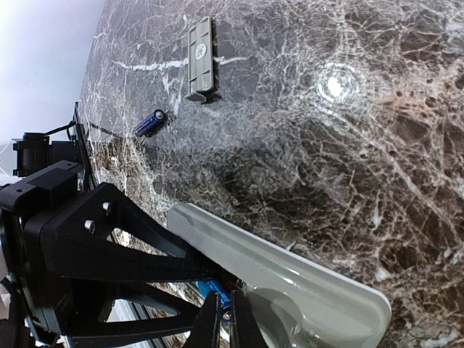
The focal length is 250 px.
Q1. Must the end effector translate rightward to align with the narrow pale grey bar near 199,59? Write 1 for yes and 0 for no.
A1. 0

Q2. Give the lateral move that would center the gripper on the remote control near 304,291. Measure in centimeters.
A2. 3.0 cm to the right.

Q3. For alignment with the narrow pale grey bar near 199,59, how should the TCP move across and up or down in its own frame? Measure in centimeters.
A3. 1.7 cm to the left / 9.1 cm up.

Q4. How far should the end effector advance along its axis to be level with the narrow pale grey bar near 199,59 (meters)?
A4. 0.105 m.

